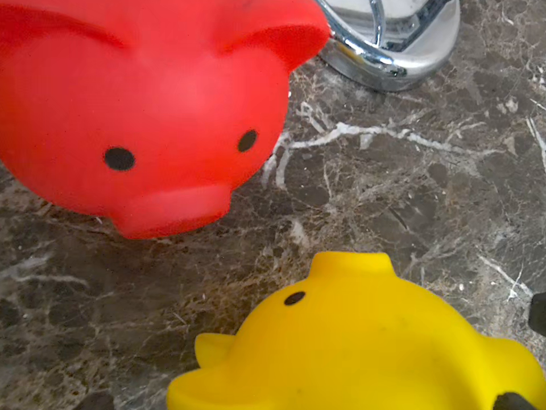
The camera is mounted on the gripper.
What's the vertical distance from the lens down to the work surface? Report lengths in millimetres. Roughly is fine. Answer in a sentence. The camera is at 184 mm.
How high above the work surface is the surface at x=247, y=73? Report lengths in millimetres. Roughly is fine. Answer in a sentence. It's 93 mm up.
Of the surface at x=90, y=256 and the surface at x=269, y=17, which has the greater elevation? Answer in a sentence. It's the surface at x=269, y=17.
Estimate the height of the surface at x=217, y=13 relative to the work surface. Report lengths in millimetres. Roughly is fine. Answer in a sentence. It's 101 mm up.
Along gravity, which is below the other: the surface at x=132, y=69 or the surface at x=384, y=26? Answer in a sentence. The surface at x=384, y=26 is lower.
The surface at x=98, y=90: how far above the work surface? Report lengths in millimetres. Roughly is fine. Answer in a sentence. It's 92 mm up.
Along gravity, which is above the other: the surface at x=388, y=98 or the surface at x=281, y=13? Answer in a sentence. The surface at x=281, y=13 is higher.
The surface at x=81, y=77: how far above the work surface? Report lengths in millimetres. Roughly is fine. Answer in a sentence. Its height is 92 mm.
